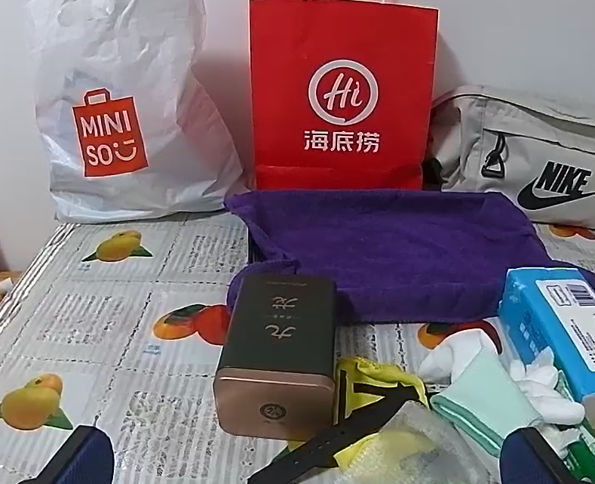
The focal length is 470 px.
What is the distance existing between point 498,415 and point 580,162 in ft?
1.574

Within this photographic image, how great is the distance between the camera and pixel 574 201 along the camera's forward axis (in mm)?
589

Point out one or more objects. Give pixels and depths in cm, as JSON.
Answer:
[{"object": "red paper bag", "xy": [342, 91], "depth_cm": 55.5}, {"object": "purple towel", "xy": [391, 248], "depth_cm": 53.3}]

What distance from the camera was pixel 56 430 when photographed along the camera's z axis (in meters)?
0.307

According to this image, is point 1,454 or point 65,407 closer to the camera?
point 1,454

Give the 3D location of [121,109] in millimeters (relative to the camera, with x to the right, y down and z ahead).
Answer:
(-195, -151, 476)

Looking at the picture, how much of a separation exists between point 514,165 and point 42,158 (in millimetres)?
746

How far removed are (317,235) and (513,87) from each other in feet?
1.397

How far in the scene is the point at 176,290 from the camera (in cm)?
46.3

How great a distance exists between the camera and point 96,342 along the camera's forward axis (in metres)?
0.394

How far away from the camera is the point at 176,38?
46.7cm

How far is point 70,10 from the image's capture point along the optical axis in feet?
1.397

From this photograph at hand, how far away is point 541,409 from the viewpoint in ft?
0.891

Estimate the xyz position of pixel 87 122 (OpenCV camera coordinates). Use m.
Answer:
(-0.244, -0.144, 0.491)

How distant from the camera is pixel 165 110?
1.589ft

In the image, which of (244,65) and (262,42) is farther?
(244,65)

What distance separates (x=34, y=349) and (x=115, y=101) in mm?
275

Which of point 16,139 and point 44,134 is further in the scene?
point 16,139
